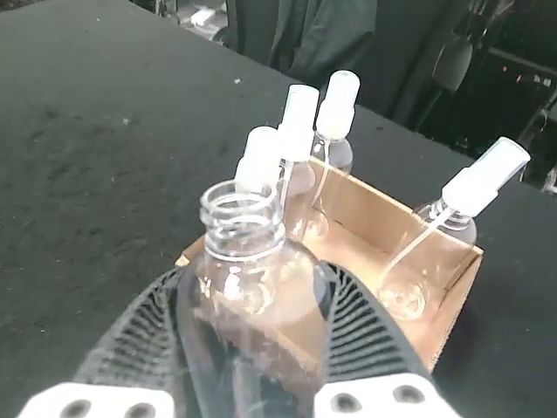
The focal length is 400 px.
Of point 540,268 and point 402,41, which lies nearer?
point 540,268

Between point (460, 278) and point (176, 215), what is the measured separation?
21.2cm

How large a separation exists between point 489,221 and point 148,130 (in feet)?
1.07

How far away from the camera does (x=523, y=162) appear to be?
0.18 metres

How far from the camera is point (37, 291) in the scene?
0.27 meters

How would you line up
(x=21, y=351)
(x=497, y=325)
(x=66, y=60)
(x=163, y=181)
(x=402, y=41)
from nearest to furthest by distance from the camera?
(x=21, y=351) → (x=497, y=325) → (x=163, y=181) → (x=66, y=60) → (x=402, y=41)

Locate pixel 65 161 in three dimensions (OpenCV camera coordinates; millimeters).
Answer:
(-185, -41, 344)

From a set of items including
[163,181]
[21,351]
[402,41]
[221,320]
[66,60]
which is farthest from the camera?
[402,41]

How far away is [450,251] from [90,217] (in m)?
0.26

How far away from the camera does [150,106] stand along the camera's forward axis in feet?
1.34

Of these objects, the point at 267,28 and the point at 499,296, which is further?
the point at 267,28

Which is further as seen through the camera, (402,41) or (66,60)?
(402,41)

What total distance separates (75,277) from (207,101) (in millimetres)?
230

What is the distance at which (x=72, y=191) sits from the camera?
324mm

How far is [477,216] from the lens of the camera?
35.9 centimetres

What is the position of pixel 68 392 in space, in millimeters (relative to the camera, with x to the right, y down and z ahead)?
(-40, 35, 75)

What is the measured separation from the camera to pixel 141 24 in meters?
0.52

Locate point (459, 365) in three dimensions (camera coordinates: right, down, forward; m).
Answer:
(0.121, 0.104, 0.269)

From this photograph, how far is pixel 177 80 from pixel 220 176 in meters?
0.16

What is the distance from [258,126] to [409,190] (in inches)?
6.38

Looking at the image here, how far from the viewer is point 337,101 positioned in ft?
0.77

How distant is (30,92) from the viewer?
403 millimetres

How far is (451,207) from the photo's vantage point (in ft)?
0.65
